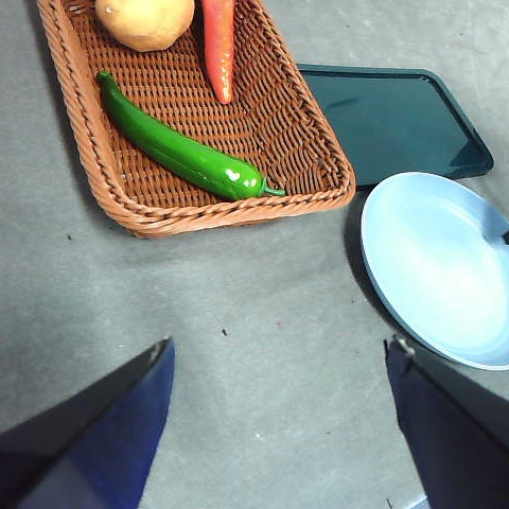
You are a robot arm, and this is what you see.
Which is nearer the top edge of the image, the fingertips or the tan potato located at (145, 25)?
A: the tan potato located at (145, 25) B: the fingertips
A: the tan potato located at (145, 25)
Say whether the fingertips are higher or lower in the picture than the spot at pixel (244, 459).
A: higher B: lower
A: higher
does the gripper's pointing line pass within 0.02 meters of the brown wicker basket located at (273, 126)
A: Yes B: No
B: No
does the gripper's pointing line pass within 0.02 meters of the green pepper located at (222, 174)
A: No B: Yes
A: No
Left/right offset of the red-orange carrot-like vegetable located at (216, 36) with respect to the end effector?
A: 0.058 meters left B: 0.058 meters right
A: 0.058 meters left
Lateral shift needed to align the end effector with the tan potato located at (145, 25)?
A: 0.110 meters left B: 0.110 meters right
A: 0.110 meters left
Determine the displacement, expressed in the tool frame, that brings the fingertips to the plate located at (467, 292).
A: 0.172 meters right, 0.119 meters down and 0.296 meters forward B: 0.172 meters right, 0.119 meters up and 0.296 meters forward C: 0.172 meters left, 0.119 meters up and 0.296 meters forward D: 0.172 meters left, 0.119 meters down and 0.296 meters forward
A: 0.172 meters right, 0.119 meters down and 0.296 meters forward
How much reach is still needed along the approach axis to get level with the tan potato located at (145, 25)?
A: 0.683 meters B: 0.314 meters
B: 0.314 meters
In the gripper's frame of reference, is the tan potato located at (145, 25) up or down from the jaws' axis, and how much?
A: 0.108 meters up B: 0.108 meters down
A: 0.108 meters up
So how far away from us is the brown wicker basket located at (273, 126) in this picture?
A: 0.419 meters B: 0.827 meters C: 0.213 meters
A: 0.419 meters
